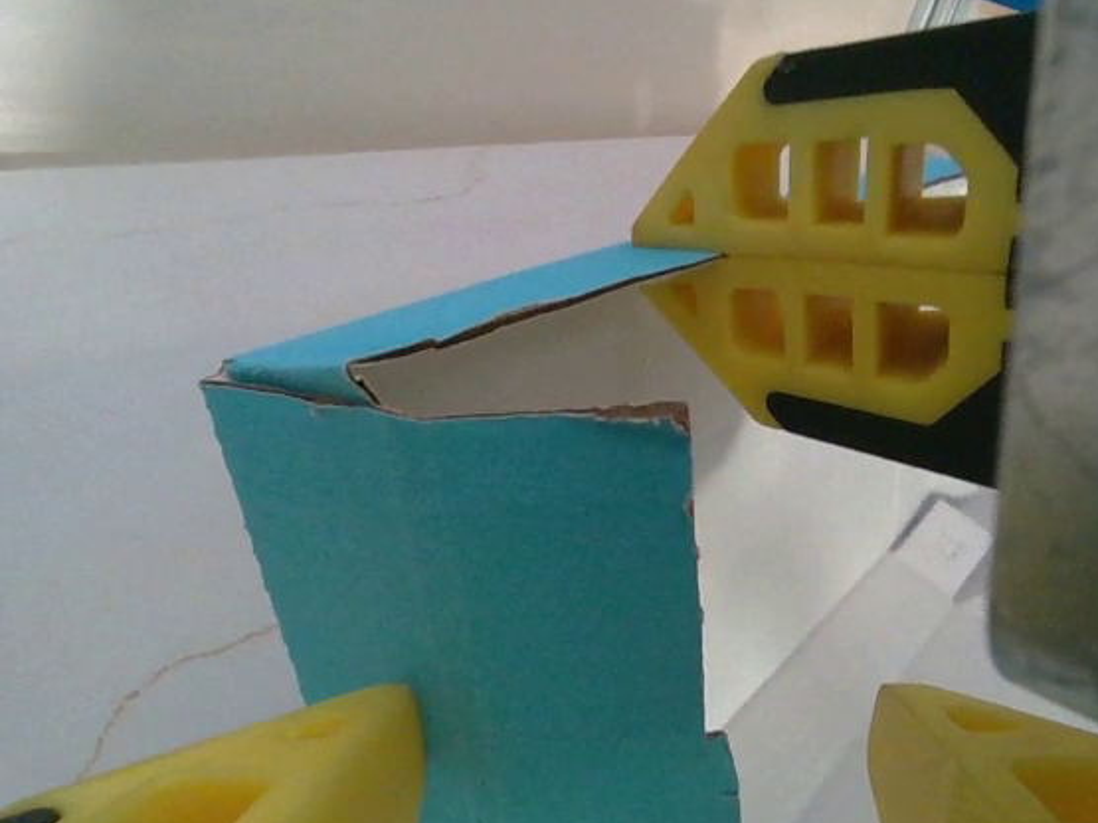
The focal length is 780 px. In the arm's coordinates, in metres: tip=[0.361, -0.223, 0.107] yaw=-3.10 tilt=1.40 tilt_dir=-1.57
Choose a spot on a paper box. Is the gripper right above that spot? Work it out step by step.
Paper box: at (499, 485)
Spot straight below the gripper: (647, 725)
Error right in the image ≈ -0.021 m
Error up in the image ≈ 0.003 m
Image right, in the arm's axes = (cos(yaw), sin(yaw)) = (cos(-3.10), sin(-3.10)) = (-0.999, -0.042)
Image up, in the arm's axes = (-sin(yaw), cos(yaw)) = (0.042, -0.999)
Move = error right × image right + error up × image up = -0.021 × (-0.999, -0.042) + 0.003 × (0.042, -0.999) = (0.021, -0.002) m
New position = tip + move = (0.361, -0.223) + (0.021, -0.002) = (0.382, -0.225) m
Distance to move = √(0.021² + (-0.002)²) = 0.021 m
Lined up (within 0.02 m)? 0.021 ≥ 0.02, so no
